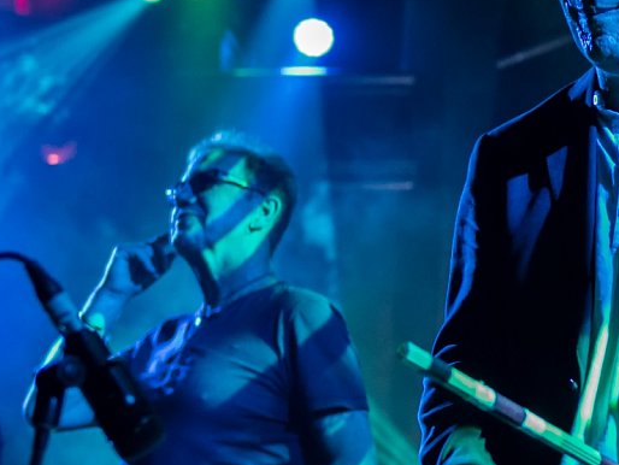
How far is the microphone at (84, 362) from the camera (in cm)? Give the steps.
Edge pixels: (25, 265), (158, 435)
Actual span across the view ≈ 34.5 cm
Apparent span = √((158 - 25)² + (435 - 265)²) = 216 px
Focal length ≈ 1340 px
Depth = focal length · actual span / apparent span = 1340 · 34.5 / 216 = 214.0 cm
